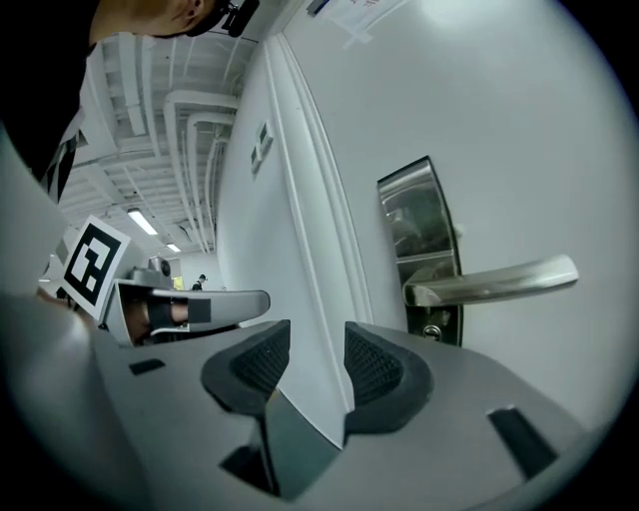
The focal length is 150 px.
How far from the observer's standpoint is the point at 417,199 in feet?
0.462

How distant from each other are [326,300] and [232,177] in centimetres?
114.5

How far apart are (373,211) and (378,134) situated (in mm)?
106

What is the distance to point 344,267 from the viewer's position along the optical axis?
244 millimetres

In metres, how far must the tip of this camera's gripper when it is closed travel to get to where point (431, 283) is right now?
0.134

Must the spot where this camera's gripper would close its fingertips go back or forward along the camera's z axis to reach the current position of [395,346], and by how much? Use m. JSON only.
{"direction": "back", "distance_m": 0.049}

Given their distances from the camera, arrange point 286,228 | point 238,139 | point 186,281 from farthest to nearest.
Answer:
point 186,281, point 238,139, point 286,228

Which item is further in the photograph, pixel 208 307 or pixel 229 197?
pixel 229 197

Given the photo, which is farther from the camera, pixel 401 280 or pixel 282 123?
pixel 282 123

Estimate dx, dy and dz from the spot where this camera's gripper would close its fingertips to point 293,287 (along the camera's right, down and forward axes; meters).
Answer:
(-0.064, 0.056, 0.299)

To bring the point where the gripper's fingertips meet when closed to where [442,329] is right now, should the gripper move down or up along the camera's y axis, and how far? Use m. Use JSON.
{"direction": "down", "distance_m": 0.039}

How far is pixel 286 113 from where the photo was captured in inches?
11.14

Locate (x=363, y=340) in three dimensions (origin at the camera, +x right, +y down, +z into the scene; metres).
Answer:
(0.024, 0.049, 0.071)

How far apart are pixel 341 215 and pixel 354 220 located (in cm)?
2.5

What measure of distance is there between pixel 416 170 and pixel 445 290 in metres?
0.133

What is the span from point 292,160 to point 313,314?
349 millimetres

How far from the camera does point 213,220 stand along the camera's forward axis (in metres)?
2.495

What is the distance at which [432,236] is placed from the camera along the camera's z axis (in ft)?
0.441

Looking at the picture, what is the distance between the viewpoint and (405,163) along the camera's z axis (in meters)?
0.149

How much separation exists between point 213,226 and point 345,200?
3307 mm

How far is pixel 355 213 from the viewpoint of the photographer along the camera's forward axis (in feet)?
0.724

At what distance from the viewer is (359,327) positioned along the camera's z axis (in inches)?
3.33

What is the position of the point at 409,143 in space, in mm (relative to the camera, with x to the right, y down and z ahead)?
(106, -123, 139)

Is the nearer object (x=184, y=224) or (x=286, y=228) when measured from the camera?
(x=286, y=228)

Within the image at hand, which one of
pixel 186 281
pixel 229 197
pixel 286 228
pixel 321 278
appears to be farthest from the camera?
pixel 186 281

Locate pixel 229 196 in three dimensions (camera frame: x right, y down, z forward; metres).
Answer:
(-0.755, -0.443, 1.130)

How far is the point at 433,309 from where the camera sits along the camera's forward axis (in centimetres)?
13.9
